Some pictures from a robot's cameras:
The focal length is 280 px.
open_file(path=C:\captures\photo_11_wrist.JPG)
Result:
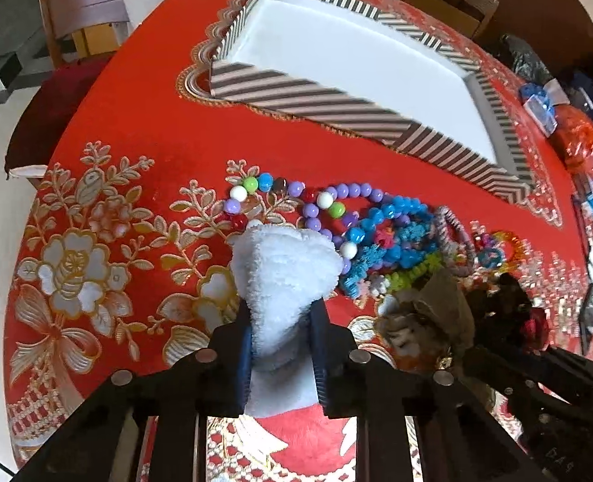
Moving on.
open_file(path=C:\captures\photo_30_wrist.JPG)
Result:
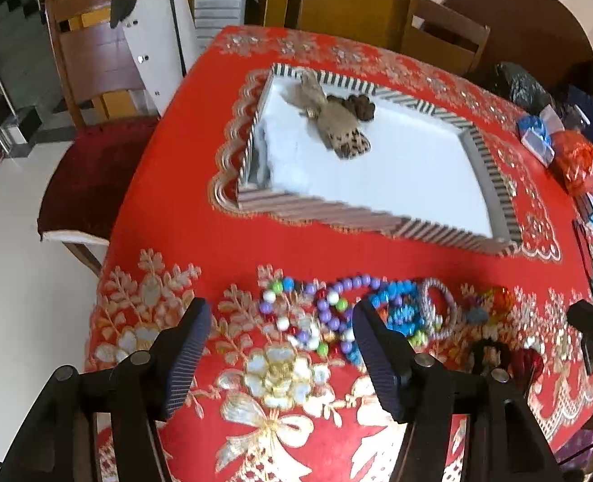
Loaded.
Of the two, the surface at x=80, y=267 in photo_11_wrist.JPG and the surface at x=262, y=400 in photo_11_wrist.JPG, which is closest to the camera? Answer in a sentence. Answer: Pretty sure it's the surface at x=262, y=400 in photo_11_wrist.JPG.
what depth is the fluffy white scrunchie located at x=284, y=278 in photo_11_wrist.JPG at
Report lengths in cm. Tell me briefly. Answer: Somewhere near 10.8 centimeters.
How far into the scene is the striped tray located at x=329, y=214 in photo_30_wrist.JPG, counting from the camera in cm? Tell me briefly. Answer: Approximately 24.1 centimeters.
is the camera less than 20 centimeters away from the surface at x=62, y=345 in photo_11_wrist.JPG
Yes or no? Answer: Yes
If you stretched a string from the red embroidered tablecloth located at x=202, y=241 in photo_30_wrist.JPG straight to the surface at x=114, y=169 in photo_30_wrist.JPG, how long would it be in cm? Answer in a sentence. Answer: It's about 59.2 centimeters.
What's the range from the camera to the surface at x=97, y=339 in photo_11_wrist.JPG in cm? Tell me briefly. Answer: Estimated at 11.3 centimeters.
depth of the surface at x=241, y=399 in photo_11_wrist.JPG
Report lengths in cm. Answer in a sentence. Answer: The depth is 6.8 centimeters.
